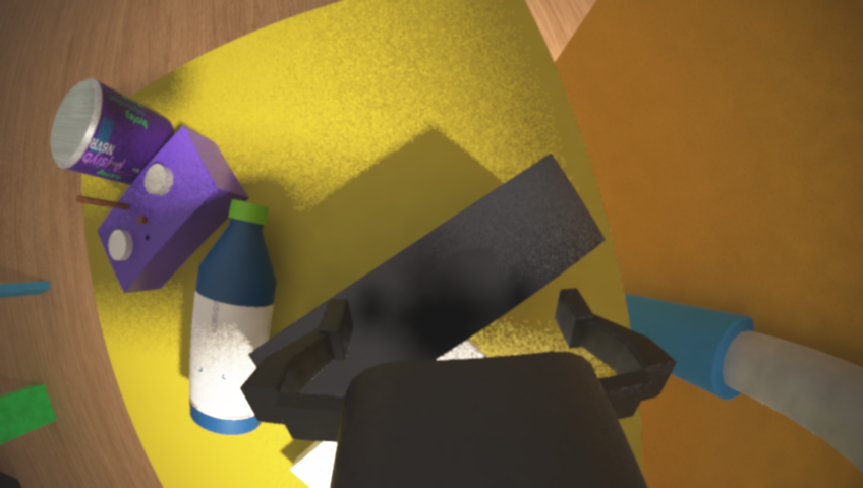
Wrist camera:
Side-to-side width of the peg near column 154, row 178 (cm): 2
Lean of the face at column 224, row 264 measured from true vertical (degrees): 62
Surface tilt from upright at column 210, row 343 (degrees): 88
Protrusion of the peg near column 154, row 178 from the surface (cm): 1
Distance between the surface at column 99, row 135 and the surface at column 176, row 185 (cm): 8
